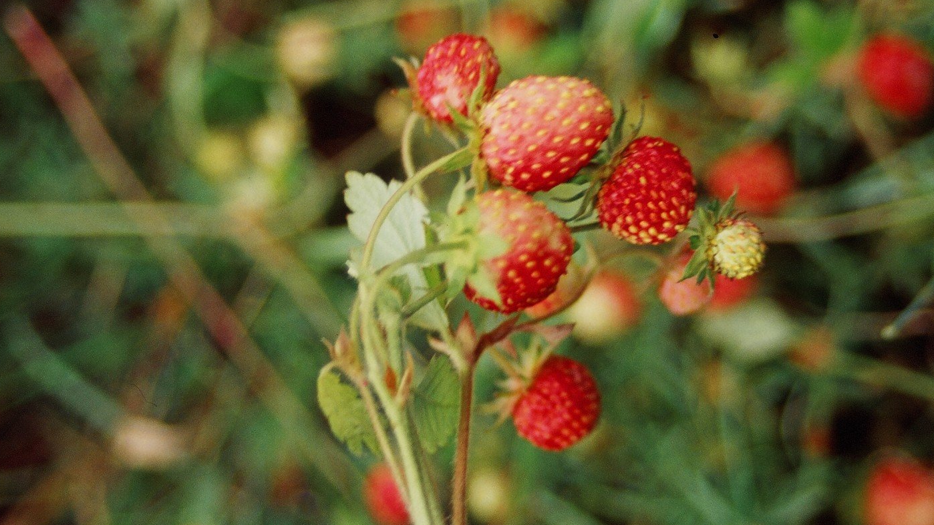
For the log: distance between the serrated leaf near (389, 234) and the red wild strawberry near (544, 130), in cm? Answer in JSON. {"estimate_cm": 2.1}
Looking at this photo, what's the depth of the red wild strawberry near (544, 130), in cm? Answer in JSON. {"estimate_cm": 10.9}
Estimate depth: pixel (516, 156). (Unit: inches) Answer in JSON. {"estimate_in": 4.3}
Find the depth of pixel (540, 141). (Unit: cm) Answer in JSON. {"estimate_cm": 10.9}
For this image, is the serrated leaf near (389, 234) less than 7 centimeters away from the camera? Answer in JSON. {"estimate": false}
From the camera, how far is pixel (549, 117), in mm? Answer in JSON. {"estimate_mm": 110}
